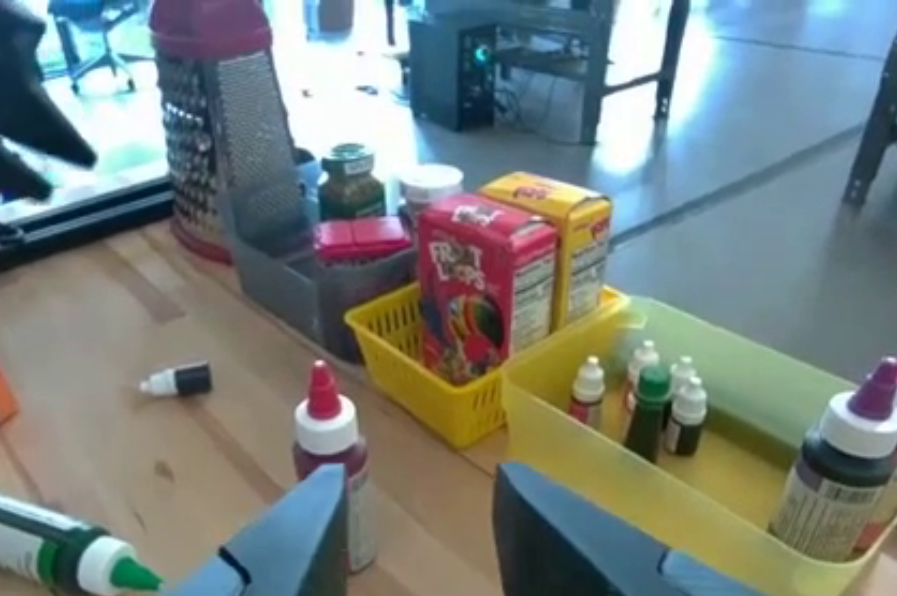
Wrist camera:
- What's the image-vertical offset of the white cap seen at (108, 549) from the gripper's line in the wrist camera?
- down by 140 millimetres
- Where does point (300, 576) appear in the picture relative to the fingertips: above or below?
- below
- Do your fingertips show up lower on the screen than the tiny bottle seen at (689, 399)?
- yes
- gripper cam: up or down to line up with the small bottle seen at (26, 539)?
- down
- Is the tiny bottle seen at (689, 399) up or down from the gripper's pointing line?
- down
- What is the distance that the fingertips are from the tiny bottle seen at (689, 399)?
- 322 millimetres
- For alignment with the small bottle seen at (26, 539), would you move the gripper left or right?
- left
